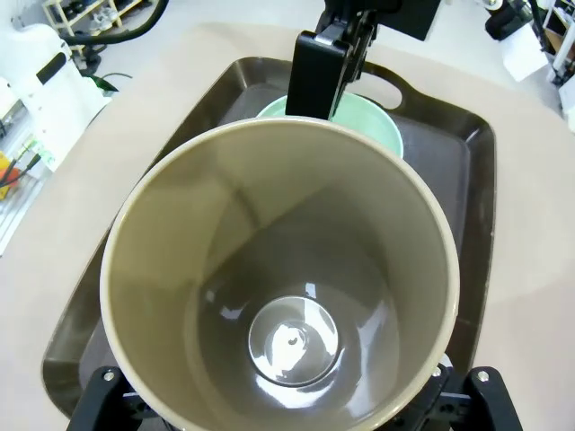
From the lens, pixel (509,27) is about 132 millimetres away.
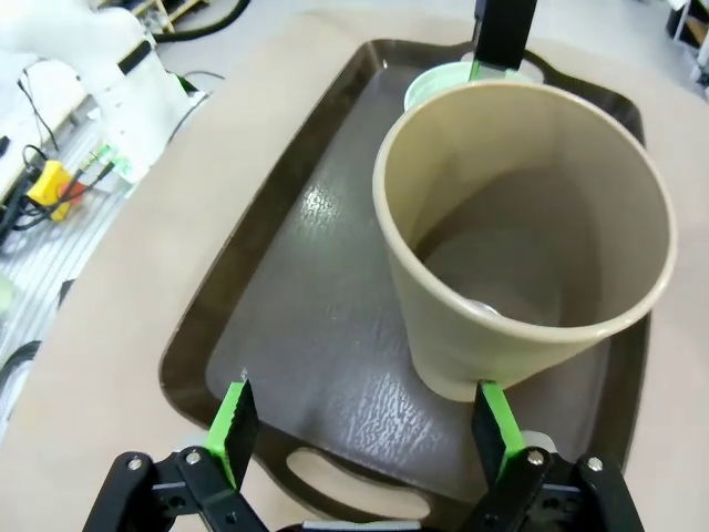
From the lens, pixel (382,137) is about 331 millimetres away.
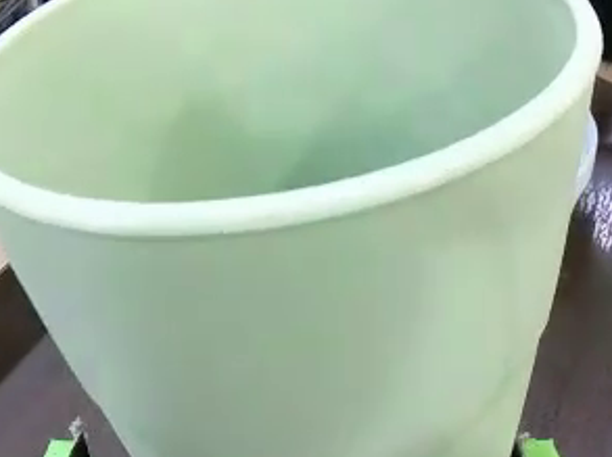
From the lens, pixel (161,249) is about 64 millimetres away.
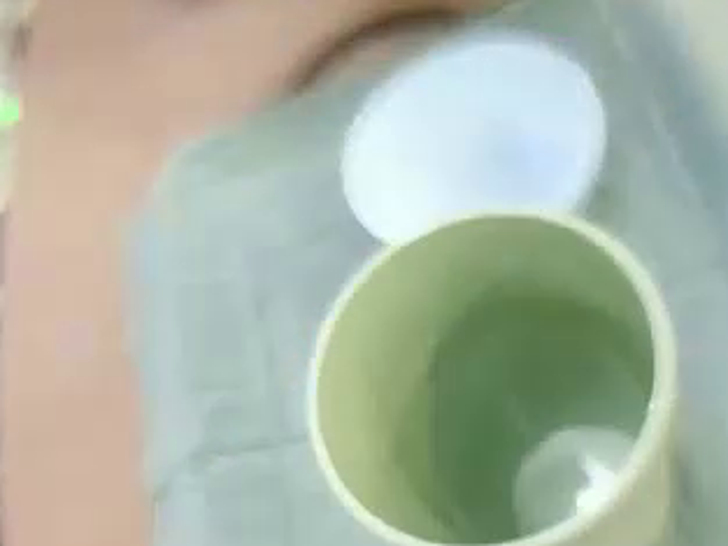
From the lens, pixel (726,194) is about 339 millimetres away.
